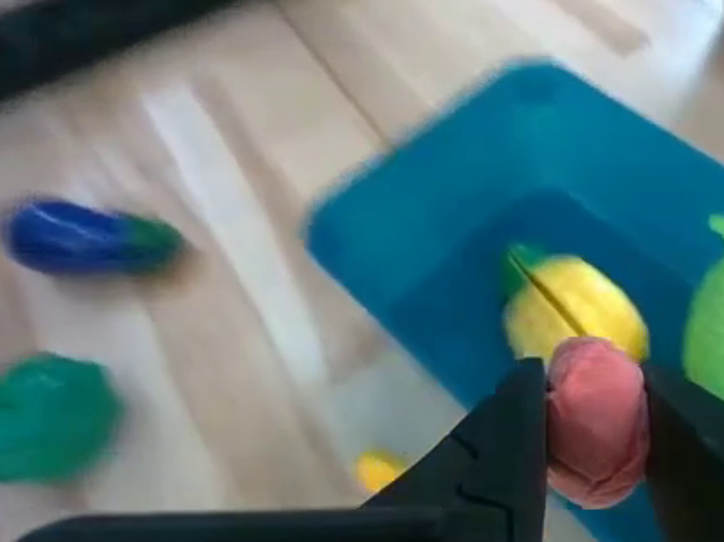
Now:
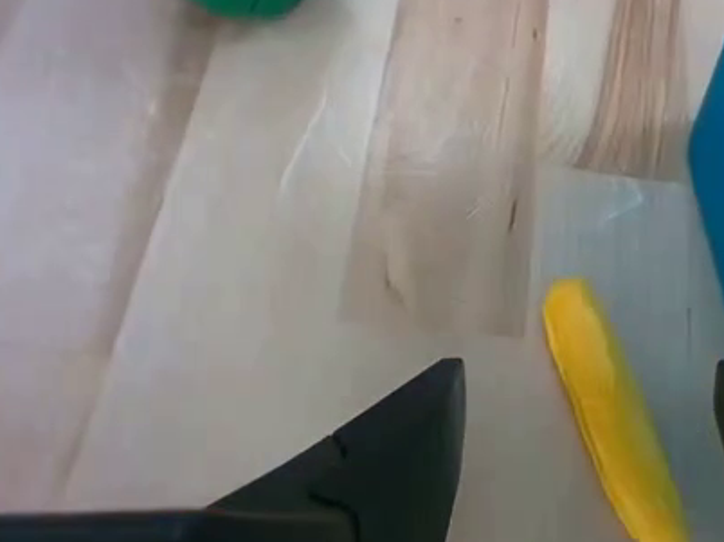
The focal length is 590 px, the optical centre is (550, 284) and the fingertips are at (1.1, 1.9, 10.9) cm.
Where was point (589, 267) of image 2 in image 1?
[375, 434]
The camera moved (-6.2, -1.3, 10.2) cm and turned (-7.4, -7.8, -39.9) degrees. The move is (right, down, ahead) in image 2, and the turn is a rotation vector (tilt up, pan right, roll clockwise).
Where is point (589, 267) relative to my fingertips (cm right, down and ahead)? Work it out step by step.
Match in image 1: (375, 434)
Lens distortion: small
Corrected for the turn = (375, 434) rotated by (7.4, 7.8, 39.9) degrees = (428, 244)
Disparity in x = 428 - 589 = -161 px
Pixels from centre = 428 - 550 = -122 px
Depth = (focal length × move right - pixels from centre × move ahead) / disparity = (590 × (-6.2) - (-122) × 10.2) / (-161) = (-3658 - (-1244.4)) / (-161) = -2413.6 / (-161) = 15.0 cm
Right of the camera = (x - centre x) × depth / focal length = (589 - 550) × 15.0 / 590 = 1.0 cm
Down from the camera = (y - centre y) × depth / focal length = (267 - 284) × 15.0 / 590 = -0.4 cm
Offset = (right, down, depth) - fingertips = (1.0, -0.4, 15.0) - (1.1, 1.9, 10.9) = (-0.1, -2.3, 4.1) cm
Between the fingers? no
